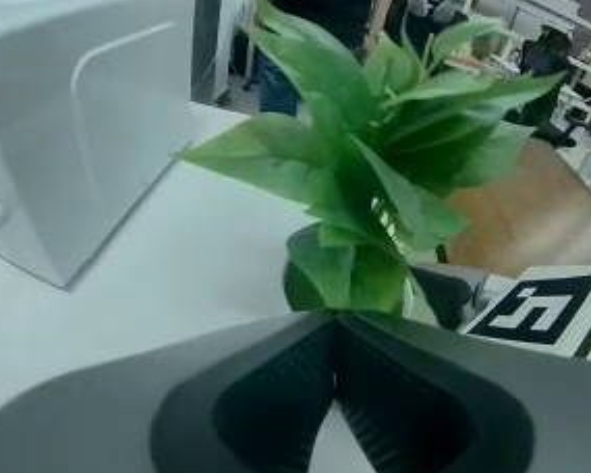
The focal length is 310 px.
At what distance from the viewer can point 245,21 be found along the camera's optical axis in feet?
7.17

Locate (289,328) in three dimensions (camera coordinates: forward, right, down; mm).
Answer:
(99, -2, 29)

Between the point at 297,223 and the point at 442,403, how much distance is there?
35.8cm

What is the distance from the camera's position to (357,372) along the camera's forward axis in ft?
0.33

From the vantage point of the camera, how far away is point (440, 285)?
0.27 meters

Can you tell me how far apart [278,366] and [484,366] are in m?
0.05

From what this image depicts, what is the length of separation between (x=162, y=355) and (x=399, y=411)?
0.213 ft

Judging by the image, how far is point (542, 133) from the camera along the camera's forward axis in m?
1.72

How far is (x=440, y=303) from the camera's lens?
0.26 metres

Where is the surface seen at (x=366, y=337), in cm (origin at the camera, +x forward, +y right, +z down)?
(9.5, 2.1, 3.1)

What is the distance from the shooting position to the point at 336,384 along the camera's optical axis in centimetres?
11.6

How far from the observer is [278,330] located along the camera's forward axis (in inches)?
3.80

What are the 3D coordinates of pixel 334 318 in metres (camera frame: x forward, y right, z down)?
(0.107, 0.013, 0.028)

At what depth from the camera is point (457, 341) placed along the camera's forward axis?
8.5cm

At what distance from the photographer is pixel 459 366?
0.233 ft

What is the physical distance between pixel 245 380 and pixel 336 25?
1095mm

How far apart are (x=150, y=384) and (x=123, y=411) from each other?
0.01 metres
